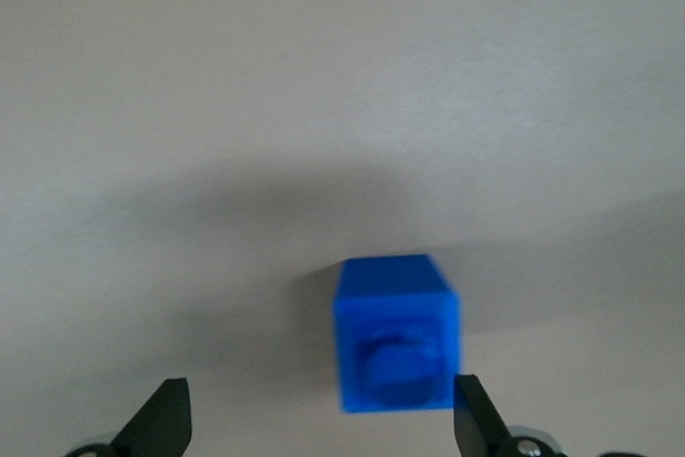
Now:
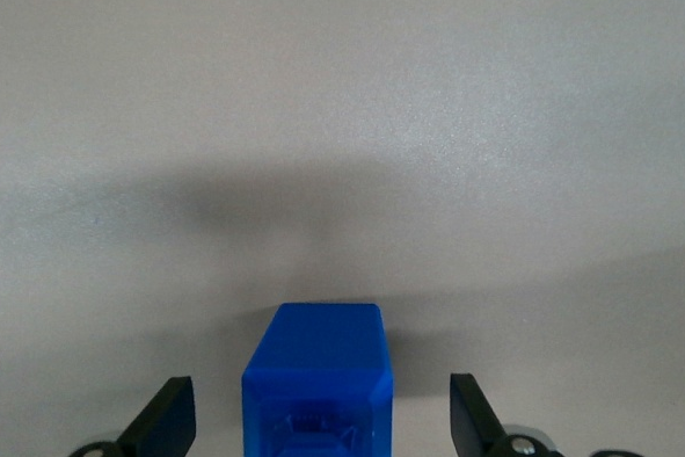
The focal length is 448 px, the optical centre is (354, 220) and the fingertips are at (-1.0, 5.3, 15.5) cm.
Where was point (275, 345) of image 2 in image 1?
[351, 285]
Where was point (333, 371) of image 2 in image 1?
[409, 296]
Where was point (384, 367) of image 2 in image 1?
[448, 291]
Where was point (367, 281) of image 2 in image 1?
[417, 237]
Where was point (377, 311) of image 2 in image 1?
[432, 258]
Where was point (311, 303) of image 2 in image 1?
[370, 257]
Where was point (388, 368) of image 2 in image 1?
[453, 292]
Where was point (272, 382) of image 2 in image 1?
[360, 309]
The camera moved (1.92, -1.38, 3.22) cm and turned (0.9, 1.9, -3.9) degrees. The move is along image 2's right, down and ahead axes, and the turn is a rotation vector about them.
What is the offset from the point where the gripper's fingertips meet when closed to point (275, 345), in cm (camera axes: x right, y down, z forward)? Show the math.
In image 1: (351, 285)
Lens distortion: small
Without the rotation = (351, 285) rotated by (-0.9, -1.9, 3.9) degrees = (331, 291)
Shift in x = 331 − 275 = 56 px
Pixels from centre = 331 − 354 = -23 px
Depth = (focal length × move right − pixels from centre × move ahead) / shift = (448 × 1.92 − (-23) × 3.22) / 56 = (860.16 − (-74.06)) / 56 = 934.22 / 56 = 16.7 cm
Right of the camera = (x − centre x) × depth / focal length = (275 − 354) × 16.7 / 448 = -2.9 cm
Down from the camera = (y − centre y) × depth / focal length = (345 − 220) × 16.7 / 448 = 4.7 cm
From the fingertips = (right, down, depth) − fingertips = (-2.9, 4.7, 16.7) − (-1.0, 5.3, 15.5) = (-1.9, -0.6, 1.2) cm
Between the fingers? maybe
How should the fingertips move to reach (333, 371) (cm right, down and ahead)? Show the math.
In image 1: (409, 296)
Lens distortion: small
Without the rotation = (409, 296) rotated by (-0.9, -1.9, 3.9) degrees = (389, 306)
Shift in y = 306 − 371 = -65 px
Pixels from centre = 306 − 220 = 86 px
Depth = (focal length × move down − pixels from centre × move ahead) / shift = (448 × (-1.38) − 86 × 3.22) / (-65) = (-618.24 − 276.92) / (-65) = -895.16 / (-65) = 13.8 cm
Right of the camera = (x − centre x) × depth / focal length = (333 − 354) × 13.8 / 448 = -0.6 cm
Down from the camera = (y − centre y) × depth / focal length = (371 − 220) × 13.8 / 448 = 4.7 cm
From the fingertips = (right, down, depth) − fingertips = (-0.6, 4.7, 13.8) − (-1.0, 5.3, 15.5) = (0.4, -0.6, -1.7) cm
Between the fingers? yes
